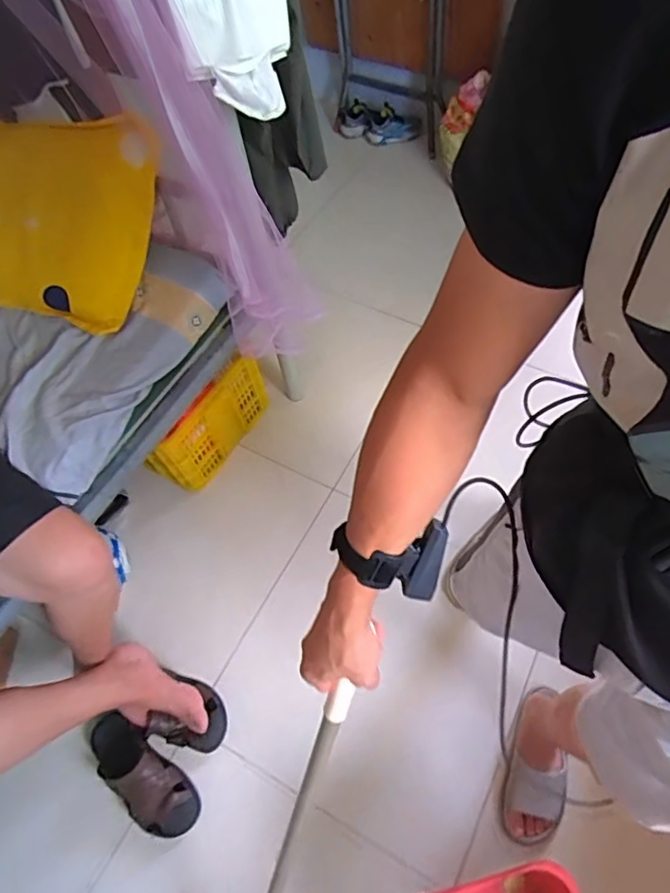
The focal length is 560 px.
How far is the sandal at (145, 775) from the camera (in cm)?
110.1
